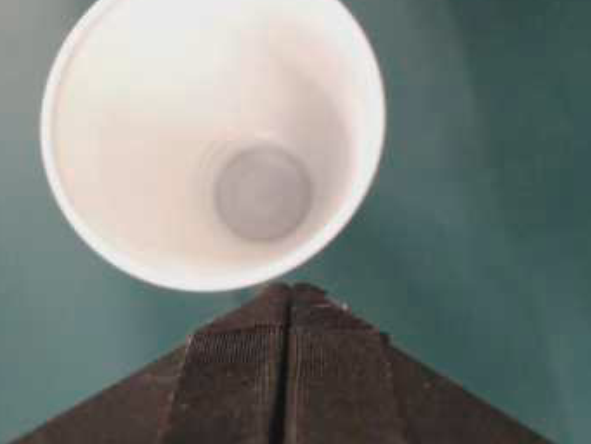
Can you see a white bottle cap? No
